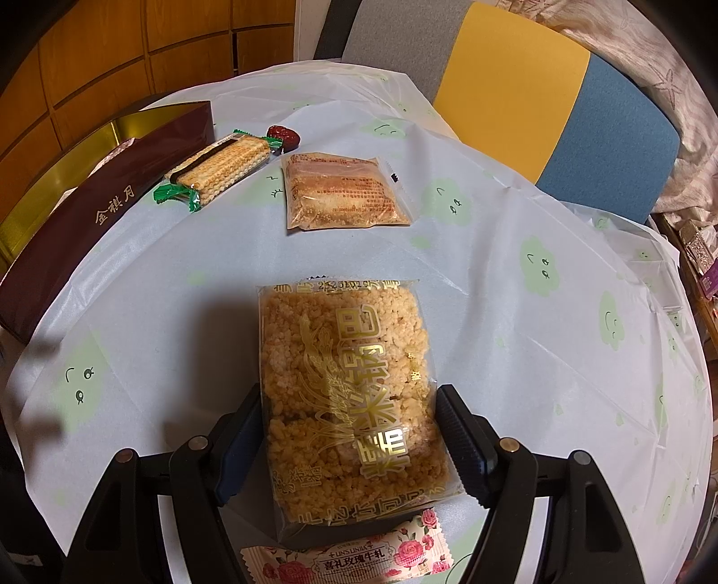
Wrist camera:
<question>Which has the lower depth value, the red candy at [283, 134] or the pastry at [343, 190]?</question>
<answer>pastry</answer>
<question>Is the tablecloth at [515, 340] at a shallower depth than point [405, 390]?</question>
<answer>No</answer>
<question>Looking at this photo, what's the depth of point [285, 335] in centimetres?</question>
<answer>10.6</answer>
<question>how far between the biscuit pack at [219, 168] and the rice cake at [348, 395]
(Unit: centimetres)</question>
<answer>18.9</answer>
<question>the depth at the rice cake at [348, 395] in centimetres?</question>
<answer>9.8</answer>
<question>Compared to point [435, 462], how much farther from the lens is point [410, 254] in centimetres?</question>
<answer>7.5</answer>
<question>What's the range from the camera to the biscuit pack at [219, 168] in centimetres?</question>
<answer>17.3</answer>
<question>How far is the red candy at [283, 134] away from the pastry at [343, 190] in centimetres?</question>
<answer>12.1</answer>
